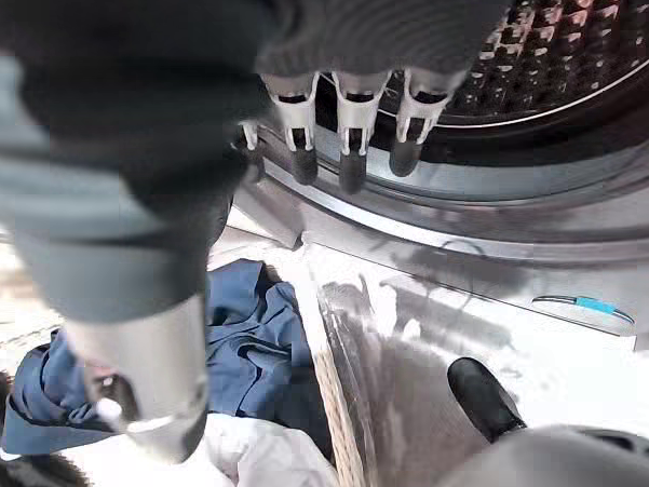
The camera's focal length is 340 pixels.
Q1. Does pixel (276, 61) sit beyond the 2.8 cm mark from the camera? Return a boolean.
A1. True

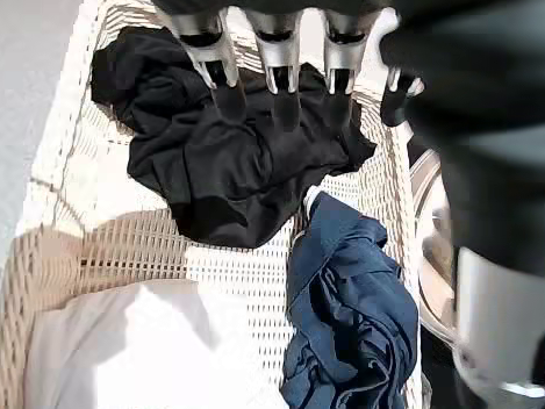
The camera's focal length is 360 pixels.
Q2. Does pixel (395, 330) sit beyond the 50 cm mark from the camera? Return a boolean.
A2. False

